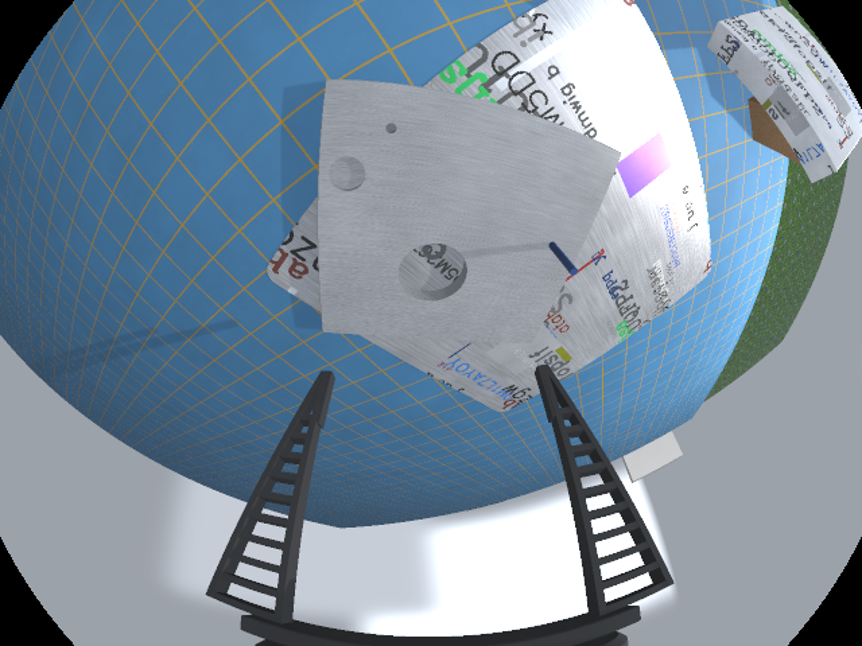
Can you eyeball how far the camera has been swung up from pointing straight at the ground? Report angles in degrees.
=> approximately 44°
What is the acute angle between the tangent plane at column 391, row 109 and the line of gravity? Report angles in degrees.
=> approximately 90°
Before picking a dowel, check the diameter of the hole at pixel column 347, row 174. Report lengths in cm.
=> approximately 1.8 cm
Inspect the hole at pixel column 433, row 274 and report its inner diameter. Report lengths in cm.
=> approximately 4.2 cm
